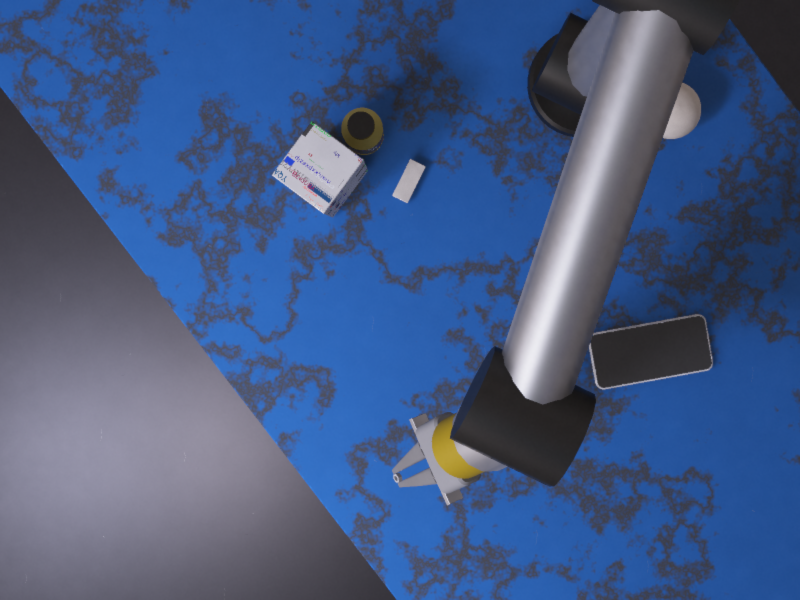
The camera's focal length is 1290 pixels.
Please compute the straight-line distance between the phone at (650, 351) and the block at (408, 181).
(A) 1.8 feet (B) 1.2 feet
=> B
How far away does the box at (321, 170) sit from the point where this was shot?
(A) 4.4 feet (B) 8.0 feet
=> A
Roughly how far is the surface at (402, 188) from the box at (321, 170) in the actual scene?
(A) 0.3 feet (B) 0.6 feet
=> B
How far off is the block at (408, 181) from whoever took this picture?
(A) 13.1 feet (B) 3.1 feet (C) 5.0 feet (D) 8.1 feet
=> C
the surface at (402, 188) further than 6 feet from cam
(A) Yes (B) No
=> B
Determine whether the surface at (549, 413) or the phone at (650, 351) is closer to the camera.
(A) the phone at (650, 351) (B) the surface at (549, 413)
=> B
Estimate depth: the surface at (615, 82).
(A) 5.8 feet (B) 3.6 feet
=> B
